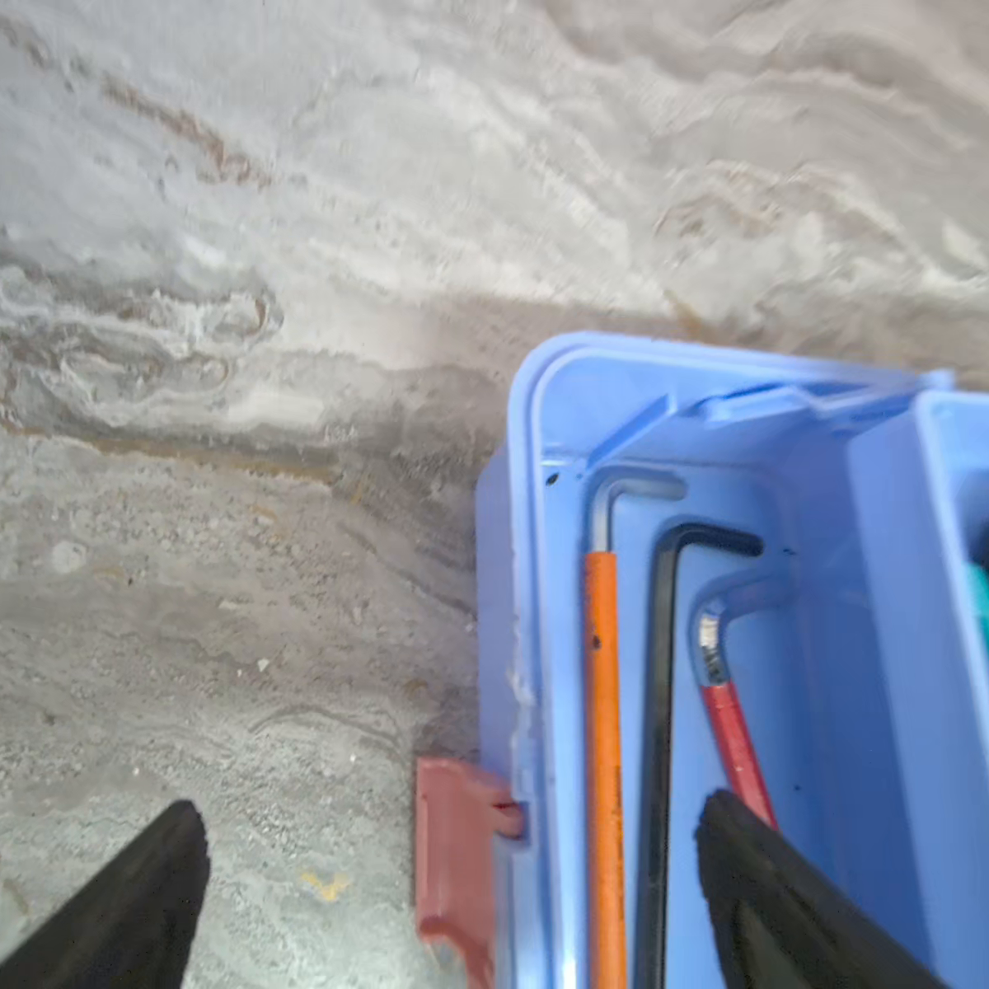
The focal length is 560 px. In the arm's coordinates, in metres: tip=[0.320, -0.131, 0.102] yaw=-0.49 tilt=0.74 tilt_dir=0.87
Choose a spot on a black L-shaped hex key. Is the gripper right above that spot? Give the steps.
Black L-shaped hex key: at (694, 533)
Going straight down, the gripper lands at: (391, 747)
Error right in the picture ~ 0.120 m
Error up in the picture ~ 0.072 m
Picture right, in the arm's axes = (cos(yaw), sin(yaw)) = (cos(-0.49), sin(-0.49)) = (0.882, -0.471)
Picture up, in the arm's axes = (-sin(yaw), cos(yaw)) = (0.471, 0.882)
Move = error right * picture right + error up * picture up = 0.120 * (0.882, -0.471) + 0.072 * (0.471, 0.882) = (0.140, 0.007) m
Target = tip + move = (0.320, -0.131) + (0.140, 0.007) = (0.460, -0.124) m
Length of the move = sqrt(0.140**2 + 0.007**2) = 0.140 m
Lined up (within 0.02 m)? 0.140 >= 0.02, so no
